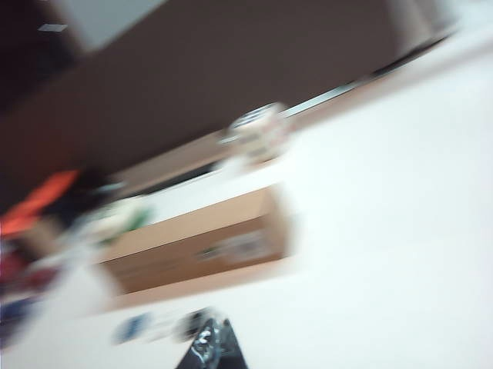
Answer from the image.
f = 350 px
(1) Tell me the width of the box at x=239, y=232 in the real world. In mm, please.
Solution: Roughly 88 mm.
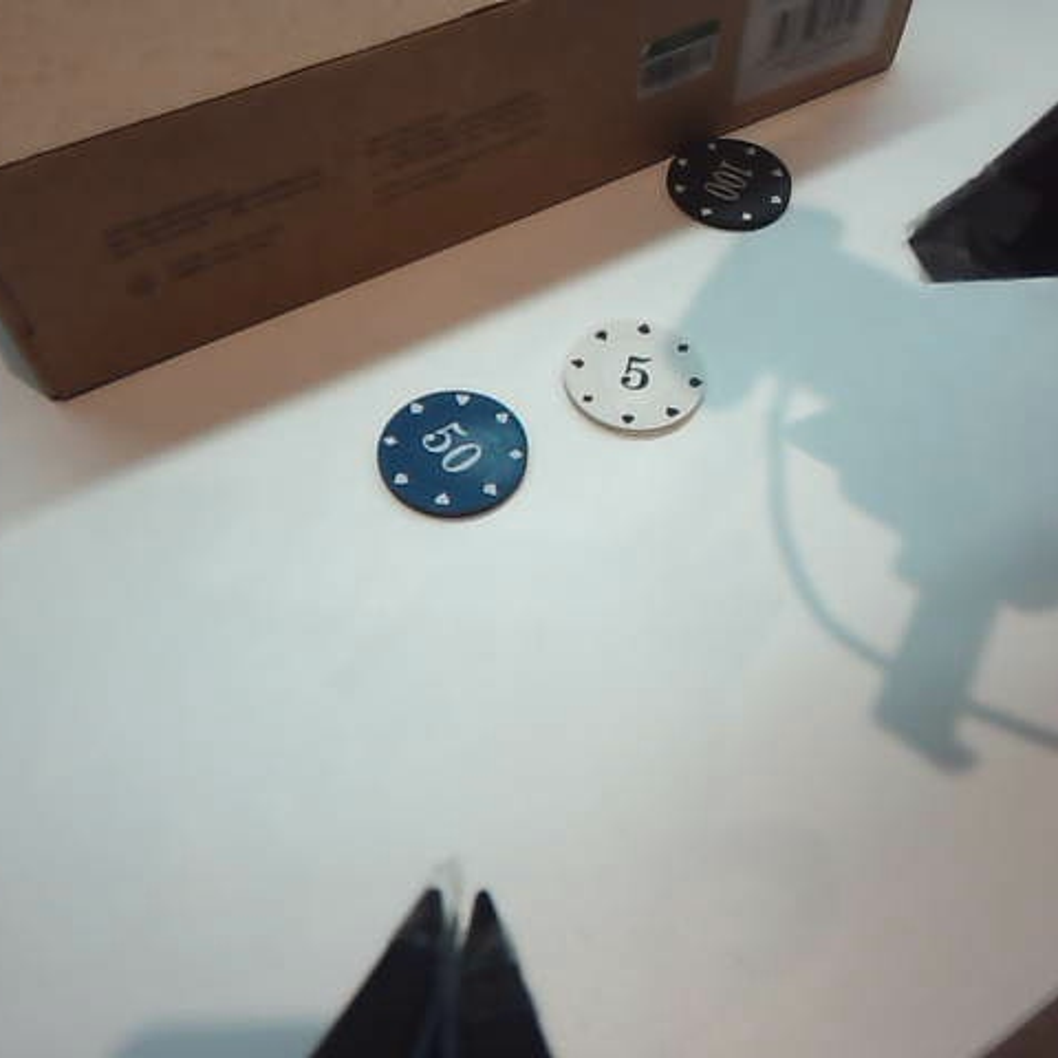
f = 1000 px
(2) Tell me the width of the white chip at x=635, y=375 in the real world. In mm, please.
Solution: Roughly 38 mm.
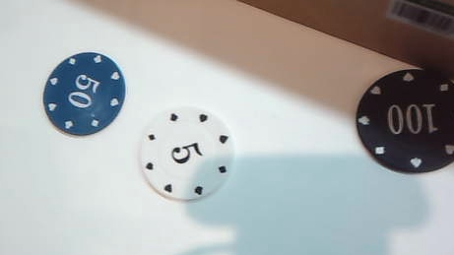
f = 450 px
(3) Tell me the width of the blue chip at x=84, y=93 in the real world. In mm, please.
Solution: Roughly 38 mm.
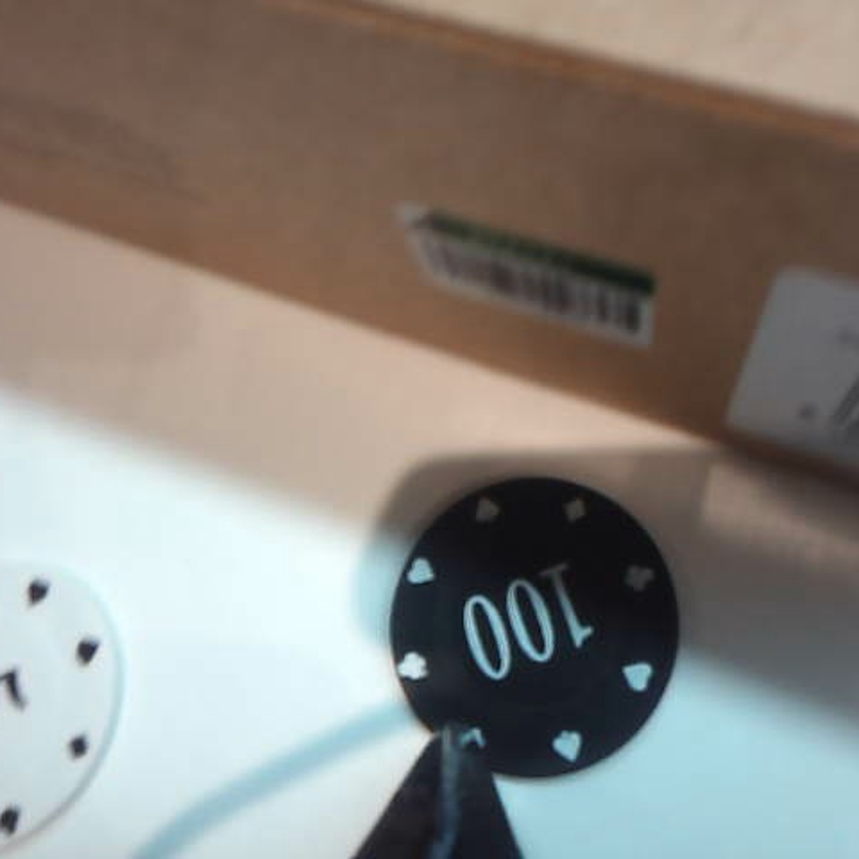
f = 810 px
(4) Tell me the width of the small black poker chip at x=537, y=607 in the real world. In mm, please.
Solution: Roughly 38 mm.
